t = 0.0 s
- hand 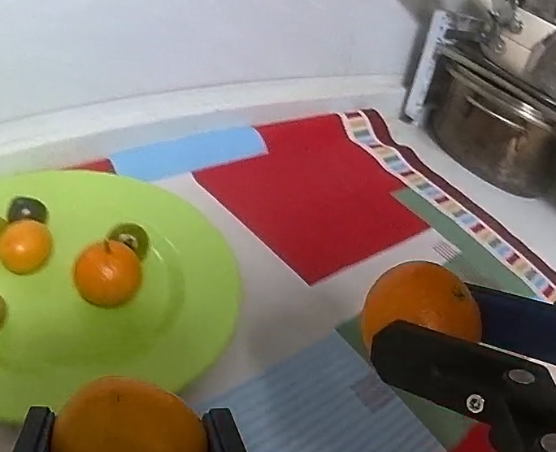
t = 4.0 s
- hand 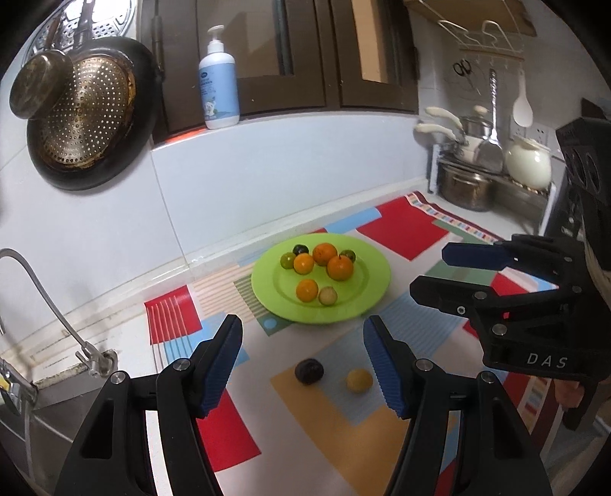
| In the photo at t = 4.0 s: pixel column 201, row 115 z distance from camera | 32.4 cm |
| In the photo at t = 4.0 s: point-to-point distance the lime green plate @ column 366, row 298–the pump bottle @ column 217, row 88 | 38.6 cm |
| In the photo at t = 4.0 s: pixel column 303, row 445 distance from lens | 17.6 cm |
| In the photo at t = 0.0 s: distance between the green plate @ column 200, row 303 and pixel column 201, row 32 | 24.7 cm |
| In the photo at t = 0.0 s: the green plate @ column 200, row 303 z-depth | 29.1 cm |
